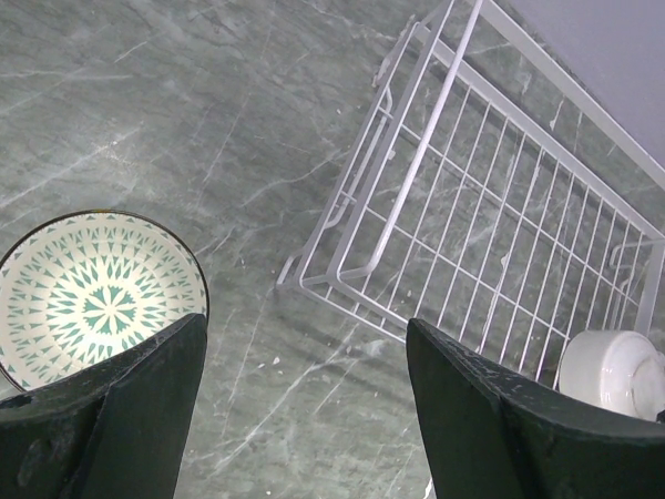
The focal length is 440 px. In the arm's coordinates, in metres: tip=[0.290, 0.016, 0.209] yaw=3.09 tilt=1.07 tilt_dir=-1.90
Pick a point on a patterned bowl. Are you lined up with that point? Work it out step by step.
Patterned bowl: at (94, 282)
Where the gripper would land if lowered straight down: (198, 324)
Gap right in the picture ≈ -0.073 m
Gap up in the picture ≈ 0.027 m
Picture right, in the arm's axes = (cos(yaw), sin(yaw)) = (cos(3.09), sin(3.09)) = (-0.999, 0.052)
Picture up, in the arm's axes = (-sin(yaw), cos(yaw)) = (-0.052, -0.999)
Move = gap right × picture right + gap up × picture up = -0.073 × (-0.999, 0.052) + 0.027 × (-0.052, -0.999) = (0.072, -0.031) m
Goal = tip + move = (0.290, 0.016) + (0.072, -0.031) = (0.362, -0.015) m
Length of the move = √(0.072² + (-0.031)²) = 0.078 m
Lined up (within 0.02 m)? 0.078 ≥ 0.02, so no
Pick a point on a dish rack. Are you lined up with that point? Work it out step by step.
Dish rack: at (463, 222)
Where the gripper would land if lowered straight down: (198, 324)
Gap right in the picture ≈ 0.265 m
Gap up in the picture ≈ 0.107 m
Picture right, in the arm's axes = (cos(yaw), sin(yaw)) = (cos(3.09), sin(3.09)) = (-0.999, 0.052)
Picture up, in the arm's axes = (-sin(yaw), cos(yaw)) = (-0.052, -0.999)
Move = gap right × picture right + gap up × picture up = 0.265 × (-0.999, 0.052) + 0.107 × (-0.052, -0.999) = (-0.270, -0.093) m
Goal = tip + move = (0.290, 0.016) + (-0.270, -0.093) = (0.020, -0.077) m
Length of the move = √((-0.270)² + (-0.093)²) = 0.286 m
Lined up (within 0.02 m)? 0.286 ≥ 0.02, so no
